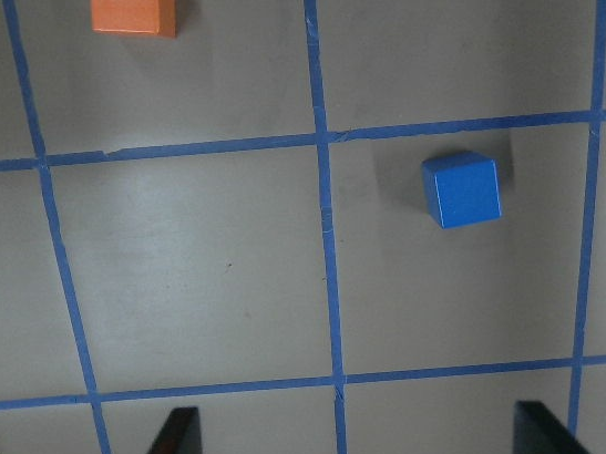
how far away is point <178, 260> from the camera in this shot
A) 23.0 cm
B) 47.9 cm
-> B) 47.9 cm
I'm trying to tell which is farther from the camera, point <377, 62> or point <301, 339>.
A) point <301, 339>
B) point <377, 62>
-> A) point <301, 339>
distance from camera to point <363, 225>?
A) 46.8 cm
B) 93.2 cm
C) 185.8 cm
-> A) 46.8 cm
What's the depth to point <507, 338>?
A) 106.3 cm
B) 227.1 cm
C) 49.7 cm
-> C) 49.7 cm
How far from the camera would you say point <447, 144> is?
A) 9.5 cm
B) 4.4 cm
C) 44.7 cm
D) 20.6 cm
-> C) 44.7 cm
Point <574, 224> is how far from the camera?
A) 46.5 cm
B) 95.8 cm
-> A) 46.5 cm
